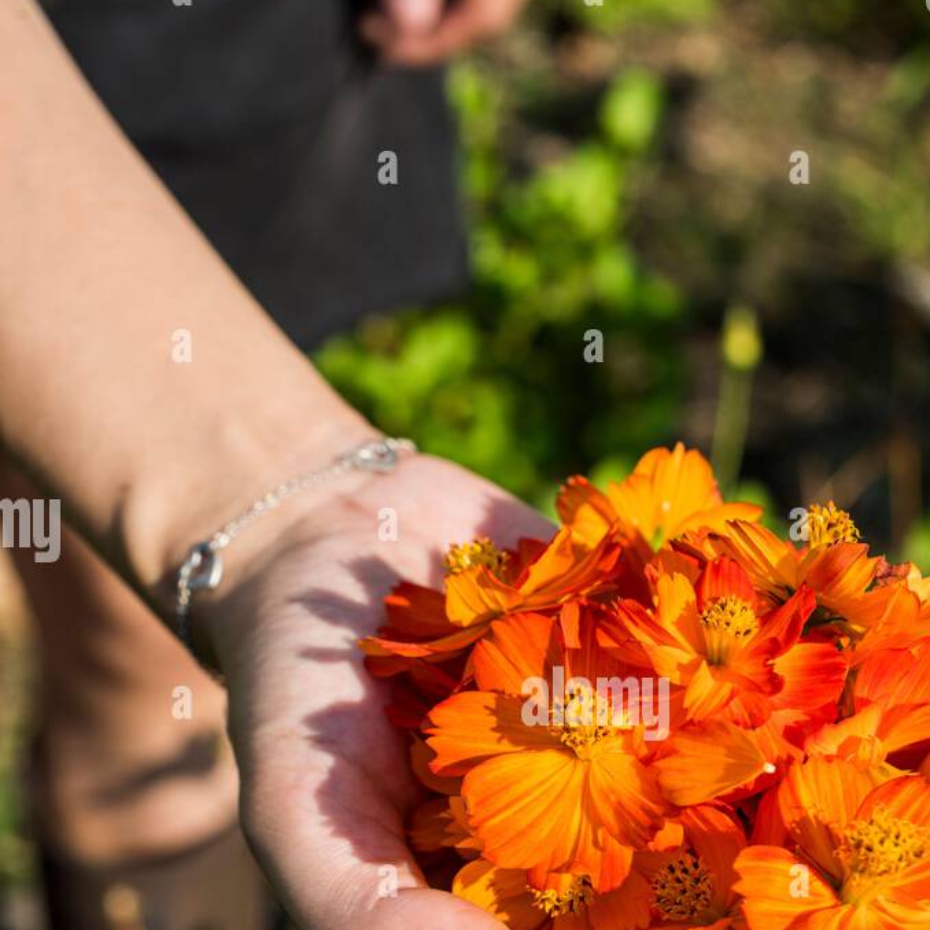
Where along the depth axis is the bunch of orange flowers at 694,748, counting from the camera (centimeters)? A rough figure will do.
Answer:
About 48 centimeters.
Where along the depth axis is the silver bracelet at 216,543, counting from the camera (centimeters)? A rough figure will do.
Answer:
About 55 centimeters.
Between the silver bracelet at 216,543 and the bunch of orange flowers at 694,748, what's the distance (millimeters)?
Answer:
They're about 126 millimeters apart.
